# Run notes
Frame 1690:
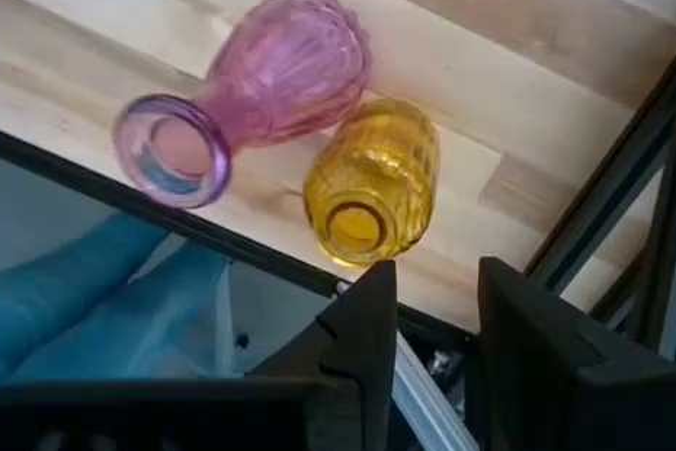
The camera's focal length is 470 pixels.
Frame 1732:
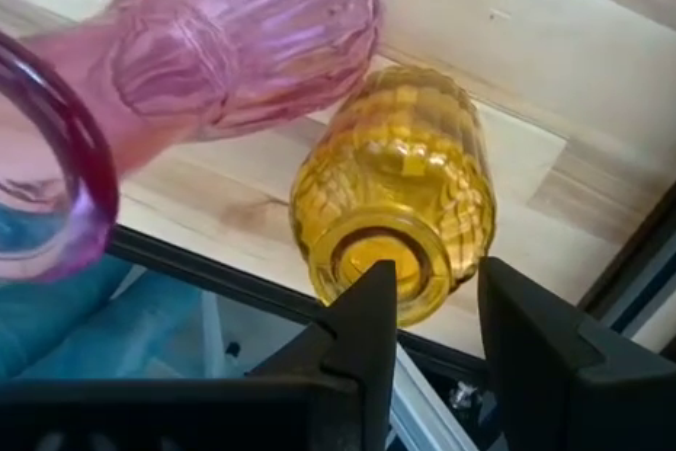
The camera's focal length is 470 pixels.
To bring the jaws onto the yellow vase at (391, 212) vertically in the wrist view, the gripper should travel 12 millimetres up.
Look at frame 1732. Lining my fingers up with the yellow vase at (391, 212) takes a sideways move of 11 millimetres to the left.
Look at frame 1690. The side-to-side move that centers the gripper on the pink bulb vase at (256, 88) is 62 millimetres to the left.
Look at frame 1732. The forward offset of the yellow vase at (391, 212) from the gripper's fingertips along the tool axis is 10 millimetres.
